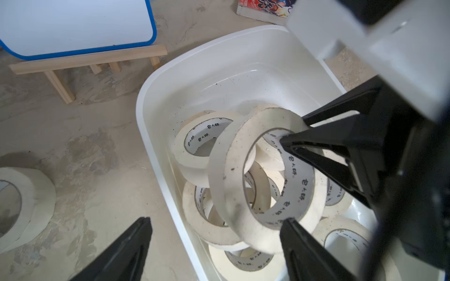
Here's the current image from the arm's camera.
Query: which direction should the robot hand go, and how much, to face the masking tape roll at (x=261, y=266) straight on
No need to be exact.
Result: Right 6 cm, down 15 cm
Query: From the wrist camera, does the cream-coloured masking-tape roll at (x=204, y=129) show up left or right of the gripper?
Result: Left
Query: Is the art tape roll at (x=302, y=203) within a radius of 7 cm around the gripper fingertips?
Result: No
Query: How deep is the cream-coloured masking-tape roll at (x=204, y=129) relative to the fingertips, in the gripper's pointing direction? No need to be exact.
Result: 16 cm
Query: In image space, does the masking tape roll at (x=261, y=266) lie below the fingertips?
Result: Yes
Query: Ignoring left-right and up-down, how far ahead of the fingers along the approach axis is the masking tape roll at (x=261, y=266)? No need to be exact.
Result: 5 cm
